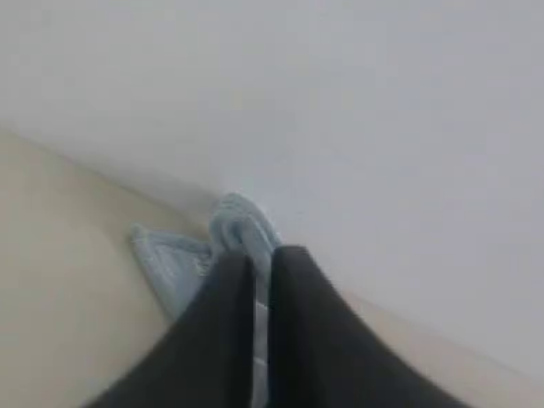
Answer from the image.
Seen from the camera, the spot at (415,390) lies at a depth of 0.075 m.
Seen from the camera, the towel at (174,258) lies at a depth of 0.663 m.
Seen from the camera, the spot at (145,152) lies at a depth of 0.719 m.
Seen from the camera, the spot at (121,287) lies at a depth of 0.580 m.
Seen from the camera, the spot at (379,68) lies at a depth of 0.711 m.
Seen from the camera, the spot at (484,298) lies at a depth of 0.908 m.
